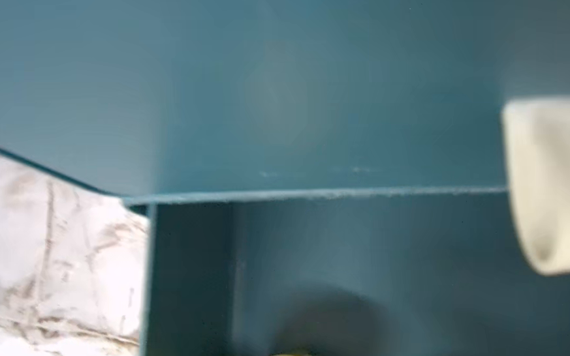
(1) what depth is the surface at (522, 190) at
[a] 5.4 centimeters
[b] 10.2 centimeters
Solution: a
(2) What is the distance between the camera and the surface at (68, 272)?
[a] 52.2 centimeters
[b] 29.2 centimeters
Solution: b
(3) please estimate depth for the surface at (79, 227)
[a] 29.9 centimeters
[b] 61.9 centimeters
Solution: a
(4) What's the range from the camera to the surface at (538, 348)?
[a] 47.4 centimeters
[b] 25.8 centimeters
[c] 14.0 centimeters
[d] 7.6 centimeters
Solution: c
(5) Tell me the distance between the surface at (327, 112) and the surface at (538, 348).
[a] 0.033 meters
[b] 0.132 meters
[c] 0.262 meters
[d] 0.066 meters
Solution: b
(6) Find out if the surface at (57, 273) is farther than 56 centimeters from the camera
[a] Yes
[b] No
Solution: b
